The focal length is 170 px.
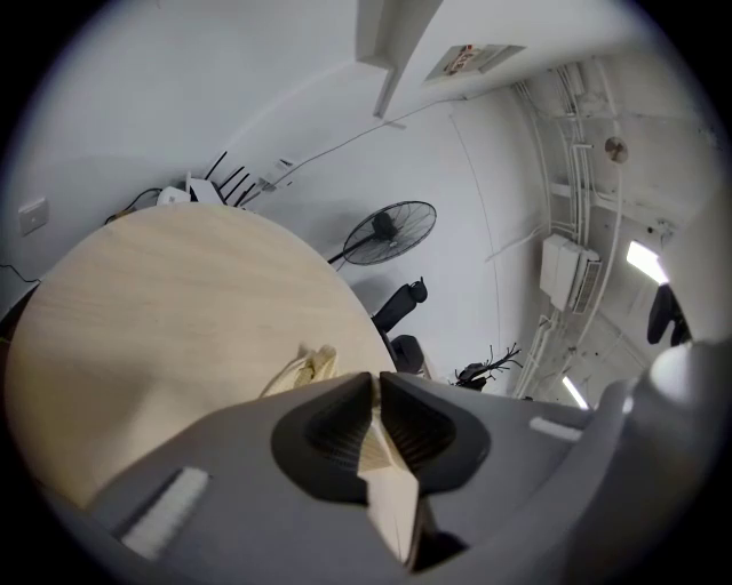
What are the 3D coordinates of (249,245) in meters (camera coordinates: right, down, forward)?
(-0.239, -0.090, 0.297)

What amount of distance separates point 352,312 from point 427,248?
53.13 inches

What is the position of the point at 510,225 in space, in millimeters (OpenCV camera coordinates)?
(1650, -760, 1613)

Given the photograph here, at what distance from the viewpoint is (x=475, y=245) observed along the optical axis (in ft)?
5.647

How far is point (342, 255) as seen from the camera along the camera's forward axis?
135.9 centimetres

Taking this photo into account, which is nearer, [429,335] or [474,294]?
[474,294]

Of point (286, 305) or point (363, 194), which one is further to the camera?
point (363, 194)

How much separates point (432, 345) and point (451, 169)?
7.758 feet

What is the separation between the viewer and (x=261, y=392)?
18.3cm

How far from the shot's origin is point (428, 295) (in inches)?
79.80

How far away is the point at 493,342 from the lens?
2742 millimetres

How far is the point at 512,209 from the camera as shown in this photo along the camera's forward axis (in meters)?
1.510

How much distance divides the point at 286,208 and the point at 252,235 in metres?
1.288

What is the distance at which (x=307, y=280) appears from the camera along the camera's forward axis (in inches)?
17.56

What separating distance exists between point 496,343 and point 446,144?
332.5cm

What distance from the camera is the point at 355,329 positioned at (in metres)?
0.583

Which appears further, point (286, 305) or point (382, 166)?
point (382, 166)
